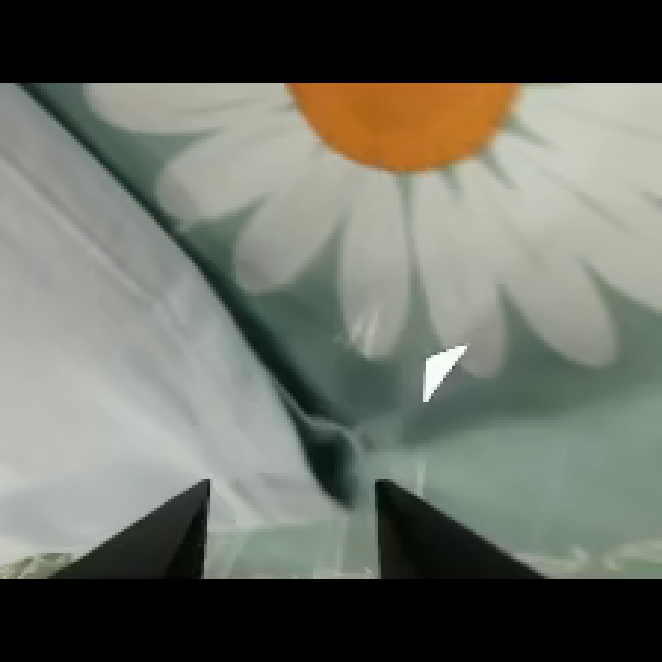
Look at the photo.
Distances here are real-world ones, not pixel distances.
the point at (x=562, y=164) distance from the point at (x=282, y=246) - 5.9 centimeters.
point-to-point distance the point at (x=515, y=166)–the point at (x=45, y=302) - 12.9 centimeters.
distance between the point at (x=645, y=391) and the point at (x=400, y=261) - 5.8 centimeters.
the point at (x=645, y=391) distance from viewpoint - 14.1 centimeters.
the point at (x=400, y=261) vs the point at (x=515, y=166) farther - The point at (x=400, y=261).
